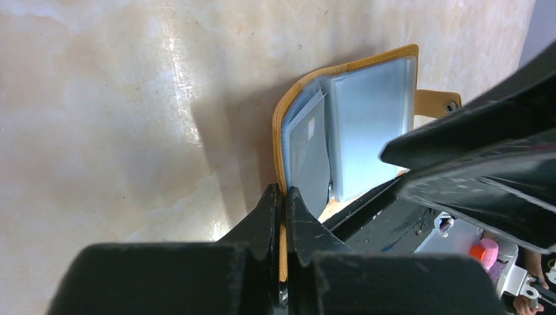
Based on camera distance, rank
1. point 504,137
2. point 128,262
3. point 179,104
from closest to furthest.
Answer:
point 128,262
point 179,104
point 504,137

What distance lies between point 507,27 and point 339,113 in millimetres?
417

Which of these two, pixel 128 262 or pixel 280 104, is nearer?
pixel 128 262

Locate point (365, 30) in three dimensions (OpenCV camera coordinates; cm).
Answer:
(5.8, -8.9, 19.6)

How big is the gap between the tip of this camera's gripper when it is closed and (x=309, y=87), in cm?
6.1

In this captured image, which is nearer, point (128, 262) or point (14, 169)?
point (128, 262)

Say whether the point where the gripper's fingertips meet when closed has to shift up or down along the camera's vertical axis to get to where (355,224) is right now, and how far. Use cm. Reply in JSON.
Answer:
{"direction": "down", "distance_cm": 4.5}

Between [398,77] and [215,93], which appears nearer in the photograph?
[215,93]

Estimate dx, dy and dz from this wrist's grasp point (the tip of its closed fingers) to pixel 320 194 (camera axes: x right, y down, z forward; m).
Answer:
(0.024, 0.005, 0.034)

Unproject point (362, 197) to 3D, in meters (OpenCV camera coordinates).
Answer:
(0.076, 0.038, 0.271)

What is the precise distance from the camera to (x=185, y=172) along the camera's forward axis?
13.5cm

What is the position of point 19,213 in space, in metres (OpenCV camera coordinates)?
(-0.092, 0.020, 0.098)

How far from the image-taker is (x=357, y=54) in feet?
0.65

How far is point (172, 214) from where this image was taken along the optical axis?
13.7 centimetres

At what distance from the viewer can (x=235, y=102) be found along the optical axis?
5.64 inches

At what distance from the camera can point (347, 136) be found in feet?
0.61

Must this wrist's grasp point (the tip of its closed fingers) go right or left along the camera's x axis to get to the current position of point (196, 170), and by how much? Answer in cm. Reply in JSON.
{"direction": "left", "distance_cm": 4.2}

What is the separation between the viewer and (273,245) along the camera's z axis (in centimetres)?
7.4

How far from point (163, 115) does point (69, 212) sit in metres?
0.05

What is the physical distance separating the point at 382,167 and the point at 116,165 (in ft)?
0.56

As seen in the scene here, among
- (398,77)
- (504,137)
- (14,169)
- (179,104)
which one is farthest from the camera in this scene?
(398,77)

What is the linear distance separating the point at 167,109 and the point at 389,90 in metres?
0.14

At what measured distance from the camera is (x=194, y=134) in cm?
13.3

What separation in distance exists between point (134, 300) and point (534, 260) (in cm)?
170.9

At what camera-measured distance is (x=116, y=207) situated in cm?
11.8

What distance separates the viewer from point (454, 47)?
307 millimetres

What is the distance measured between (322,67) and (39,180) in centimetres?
15.1
